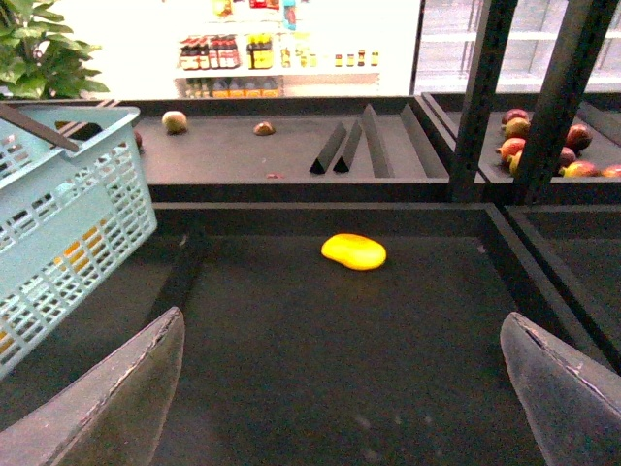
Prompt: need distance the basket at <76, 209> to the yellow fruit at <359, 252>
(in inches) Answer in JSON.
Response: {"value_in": 18.4}

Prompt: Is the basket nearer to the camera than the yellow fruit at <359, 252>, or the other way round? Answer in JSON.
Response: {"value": "basket"}

